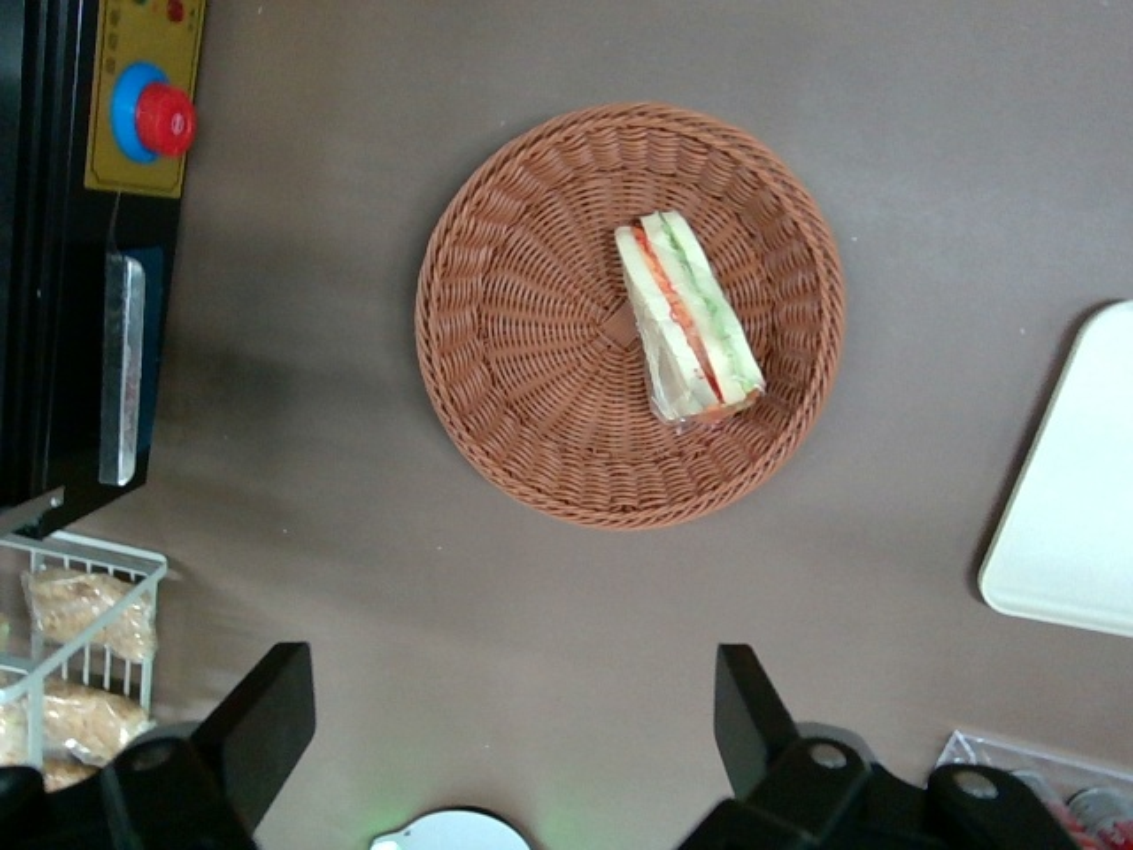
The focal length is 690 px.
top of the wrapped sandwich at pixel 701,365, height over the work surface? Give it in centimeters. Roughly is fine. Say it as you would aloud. thirteen centimetres
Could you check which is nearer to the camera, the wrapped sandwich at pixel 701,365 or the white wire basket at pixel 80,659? the wrapped sandwich
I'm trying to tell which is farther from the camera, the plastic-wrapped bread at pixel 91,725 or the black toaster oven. the plastic-wrapped bread
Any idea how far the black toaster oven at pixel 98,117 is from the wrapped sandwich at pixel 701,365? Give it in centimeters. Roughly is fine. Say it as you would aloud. thirty-eight centimetres
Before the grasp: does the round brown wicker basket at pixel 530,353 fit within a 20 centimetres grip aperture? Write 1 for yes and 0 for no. 0
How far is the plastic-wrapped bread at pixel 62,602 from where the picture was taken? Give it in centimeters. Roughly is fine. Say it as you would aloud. fifty-eight centimetres
